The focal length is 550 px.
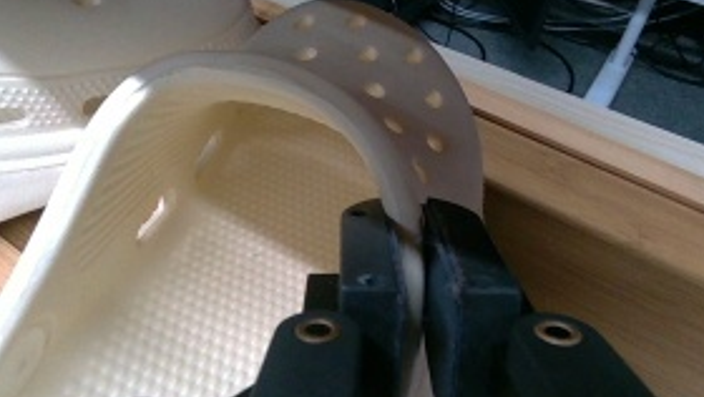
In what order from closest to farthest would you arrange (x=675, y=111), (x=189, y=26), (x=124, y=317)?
1. (x=124, y=317)
2. (x=189, y=26)
3. (x=675, y=111)

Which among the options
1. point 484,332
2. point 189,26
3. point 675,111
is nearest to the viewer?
point 484,332

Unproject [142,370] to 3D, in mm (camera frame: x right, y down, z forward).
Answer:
(-59, 49, 153)

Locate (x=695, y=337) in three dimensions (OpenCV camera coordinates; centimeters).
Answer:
(12.6, 5.1, 20.0)

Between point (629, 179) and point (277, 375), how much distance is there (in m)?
0.244

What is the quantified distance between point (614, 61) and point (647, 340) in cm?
177.2

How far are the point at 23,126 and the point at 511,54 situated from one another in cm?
182.8

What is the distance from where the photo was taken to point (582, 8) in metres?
1.860

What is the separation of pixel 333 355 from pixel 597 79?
185.9 centimetres

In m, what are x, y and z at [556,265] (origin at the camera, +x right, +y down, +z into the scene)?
(0.083, 0.027, 0.220)

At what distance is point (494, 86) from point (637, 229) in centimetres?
11.7

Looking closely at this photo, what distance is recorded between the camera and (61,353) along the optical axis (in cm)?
14.3

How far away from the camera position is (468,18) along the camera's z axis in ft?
6.457

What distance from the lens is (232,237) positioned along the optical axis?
0.177 metres

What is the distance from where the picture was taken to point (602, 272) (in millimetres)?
219

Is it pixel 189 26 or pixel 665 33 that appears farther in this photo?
pixel 665 33

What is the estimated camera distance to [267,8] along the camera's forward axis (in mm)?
345

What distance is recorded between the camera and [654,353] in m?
0.195

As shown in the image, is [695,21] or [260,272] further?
[695,21]

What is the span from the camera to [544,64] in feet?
5.874

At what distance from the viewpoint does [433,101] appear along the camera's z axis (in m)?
0.174

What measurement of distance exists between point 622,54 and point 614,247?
1727 millimetres
